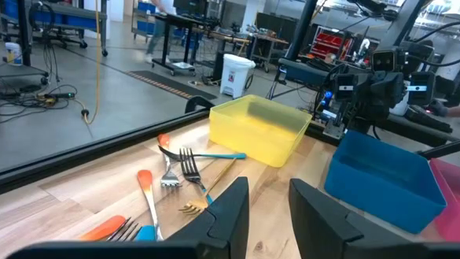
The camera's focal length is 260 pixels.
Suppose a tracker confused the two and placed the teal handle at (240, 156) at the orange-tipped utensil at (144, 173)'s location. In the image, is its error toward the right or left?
left
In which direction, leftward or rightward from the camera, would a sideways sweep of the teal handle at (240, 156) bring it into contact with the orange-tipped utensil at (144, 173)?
leftward
